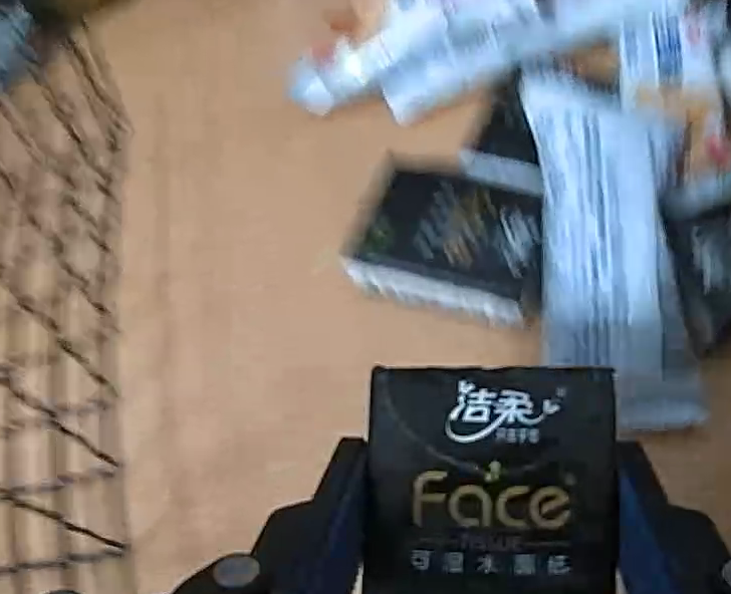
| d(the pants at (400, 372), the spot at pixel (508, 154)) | Can't see any pants. |
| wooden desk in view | True. |
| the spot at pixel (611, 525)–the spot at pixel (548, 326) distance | 9.3 cm. |
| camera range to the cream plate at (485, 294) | Not visible. |
